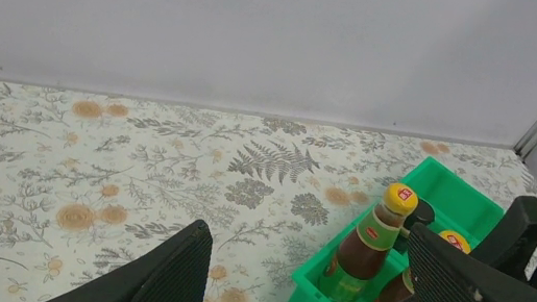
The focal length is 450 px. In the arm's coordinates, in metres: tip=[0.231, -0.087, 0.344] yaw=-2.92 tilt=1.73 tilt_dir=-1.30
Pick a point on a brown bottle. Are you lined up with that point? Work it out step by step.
Brown bottle: at (359, 257)
Spot straight below the gripper: below the image
Error right in the image ≈ 0.127 m
Error up in the image ≈ 0.196 m
Image right, in the arm's axes = (cos(yaw), sin(yaw)) = (cos(-2.92), sin(-2.92)) = (-0.976, -0.220)
Image up, in the arm's axes = (-sin(yaw), cos(yaw)) = (0.220, -0.976)
Move = error right · image right + error up · image up = 0.127 · (-0.976, -0.220) + 0.196 · (0.220, -0.976) = (-0.081, -0.219) m
Target = tip + move = (0.231, -0.087) + (-0.081, -0.219) = (0.150, -0.306) m
Length of the move = √((-0.081)² + (-0.219)²) = 0.233 m
Lined up (within 0.02 m)? 0.233 ≥ 0.02, so no
